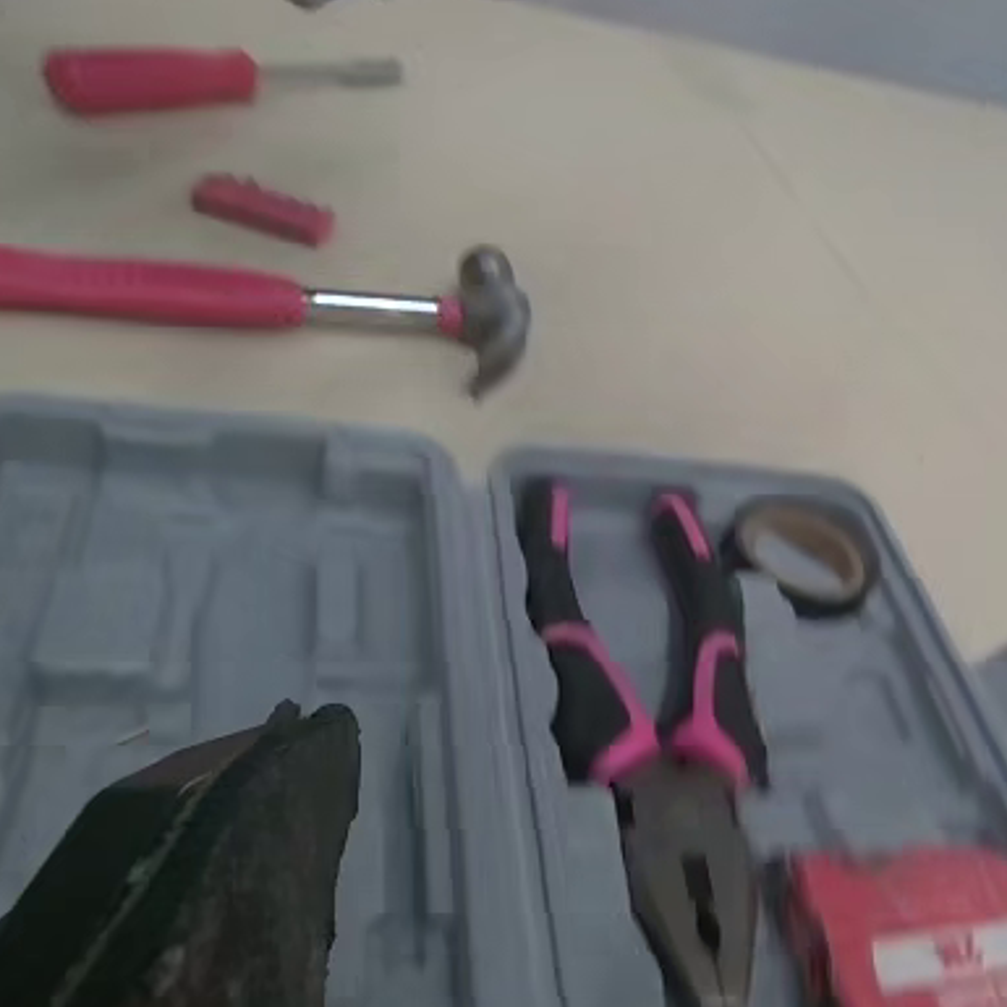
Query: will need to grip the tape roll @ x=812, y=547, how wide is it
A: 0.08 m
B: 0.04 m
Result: B
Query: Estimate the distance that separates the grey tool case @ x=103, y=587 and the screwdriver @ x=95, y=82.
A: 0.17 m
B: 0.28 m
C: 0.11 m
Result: B
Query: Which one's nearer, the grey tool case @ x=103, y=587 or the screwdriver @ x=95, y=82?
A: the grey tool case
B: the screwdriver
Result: A
